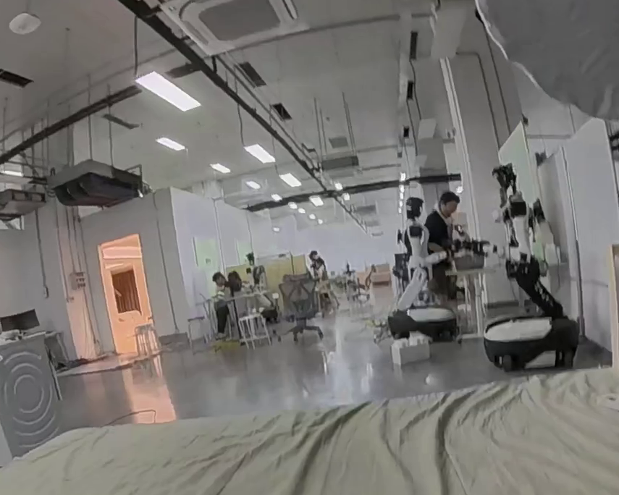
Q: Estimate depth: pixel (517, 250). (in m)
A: Around 2.66 m.
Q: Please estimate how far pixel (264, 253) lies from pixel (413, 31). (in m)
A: Around 4.87 m.
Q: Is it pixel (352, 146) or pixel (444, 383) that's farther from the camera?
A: Pixel (352, 146).
